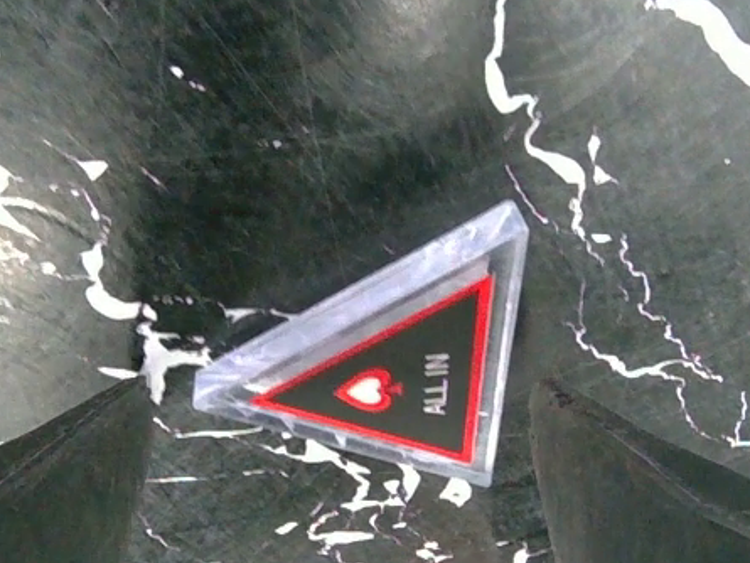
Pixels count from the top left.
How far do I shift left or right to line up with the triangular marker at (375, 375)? 13mm to the right.
